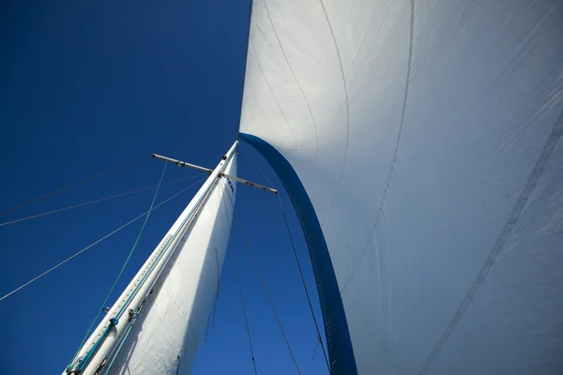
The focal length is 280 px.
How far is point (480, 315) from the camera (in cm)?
111.0
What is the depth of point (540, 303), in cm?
99.4
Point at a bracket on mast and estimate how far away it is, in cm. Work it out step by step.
Location: (221, 173)
Opposite edges: (153, 155), (277, 191)
Span in the image = √((277 − 153)² + (191 − 155)²) = 129 px
Real span ≈ 190.0 cm
Distance = focal length × real span / span in the image = 280 × 190.0 / 129 = 412.4 cm
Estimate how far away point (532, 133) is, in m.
1.028
